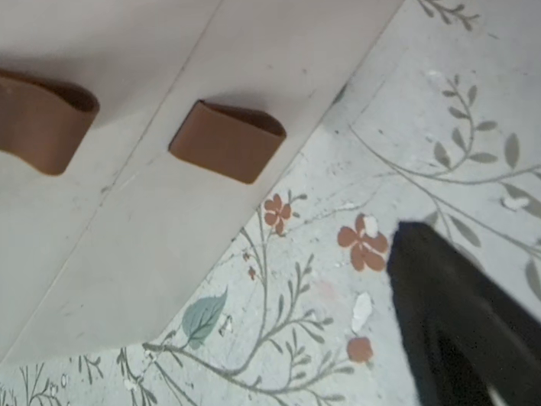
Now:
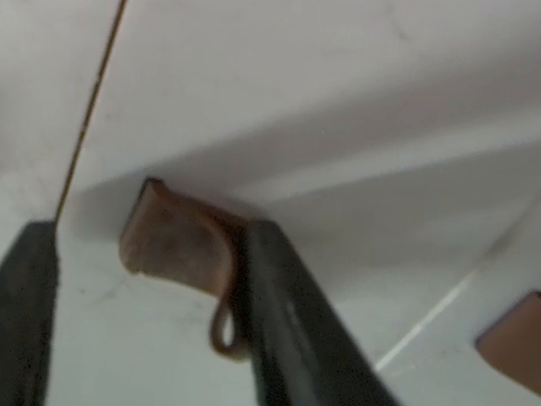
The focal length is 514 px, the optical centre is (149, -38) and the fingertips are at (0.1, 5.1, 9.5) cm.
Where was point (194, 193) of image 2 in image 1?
out of view
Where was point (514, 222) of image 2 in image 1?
[188, 54]
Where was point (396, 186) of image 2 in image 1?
[124, 45]
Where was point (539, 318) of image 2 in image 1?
[201, 116]
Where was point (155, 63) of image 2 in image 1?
out of view
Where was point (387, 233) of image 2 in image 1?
[122, 74]
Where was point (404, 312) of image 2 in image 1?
[132, 134]
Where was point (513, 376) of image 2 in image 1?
[188, 160]
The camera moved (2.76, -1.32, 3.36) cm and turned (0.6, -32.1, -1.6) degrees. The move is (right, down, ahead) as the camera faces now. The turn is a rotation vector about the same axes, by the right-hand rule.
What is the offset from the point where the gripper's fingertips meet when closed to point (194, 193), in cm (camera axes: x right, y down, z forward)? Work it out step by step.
Same point in image 1: out of view, so can't triangulate
Depth ≈ 9.3 cm
Right of the camera ≈ 0.8 cm
Down from the camera ≈ 3.9 cm
Offset = (right, down, depth) − fingertips = (0.8, 3.9, 9.3) − (0.1, 5.1, 9.5) = (0.7, -1.2, -0.2) cm
Between the fingers? maybe
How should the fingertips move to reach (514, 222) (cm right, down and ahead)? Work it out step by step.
Same point in image 1: (188, 54)
Lens distortion: small
Without the rotation = (188, 54) rotated by (-0.6, 32.1, 1.6) degrees = (525, 88)
Parallax in y = 88 − 222 = -134 px
Pixels from centre = 88 − (-38) = 126 px
Depth = (focal length × move down − pixels from centre × move ahead) ÷ parallax = (514 × (-1.32) − 126 × 3.36) ÷ (-134) = (-678.48 − 423.36) ÷ (-134) = -1101.84 ÷ (-134) = 8.2 cm
Right of the camera ≈ 5.9 cm
Down from the camera ≈ 3.9 cm
Offset = (right, down, depth) − fingertips = (5.9, 3.9, 8.2) − (0.1, 5.1, 9.5) = (5.8, -1.2, -1.3) cm
Between the fingers? no
